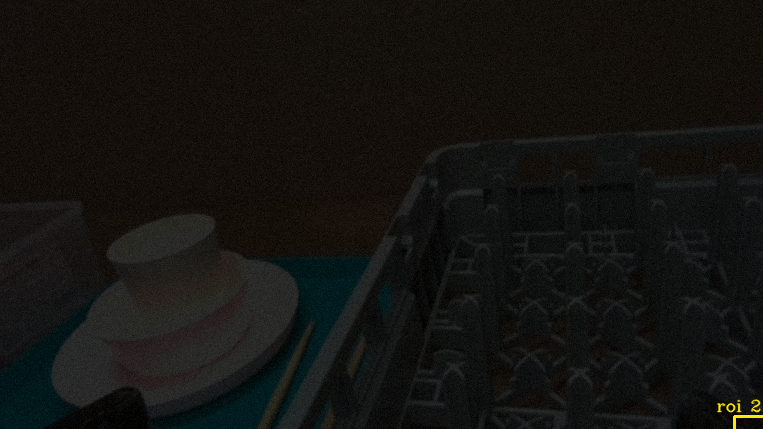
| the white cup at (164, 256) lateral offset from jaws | 0.174 metres to the left |
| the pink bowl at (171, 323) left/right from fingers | 0.175 metres to the left |
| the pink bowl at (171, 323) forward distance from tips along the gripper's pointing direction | 0.258 metres |
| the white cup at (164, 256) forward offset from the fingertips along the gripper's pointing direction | 0.267 metres |
